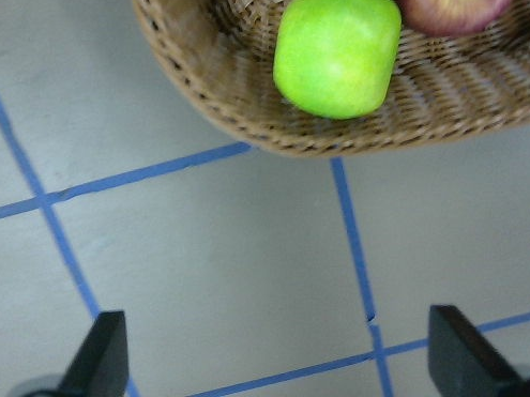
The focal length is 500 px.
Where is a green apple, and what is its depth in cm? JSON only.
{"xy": [338, 30], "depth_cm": 27.9}
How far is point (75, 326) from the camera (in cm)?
44.4
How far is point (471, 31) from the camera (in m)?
0.289
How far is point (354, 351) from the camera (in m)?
0.467
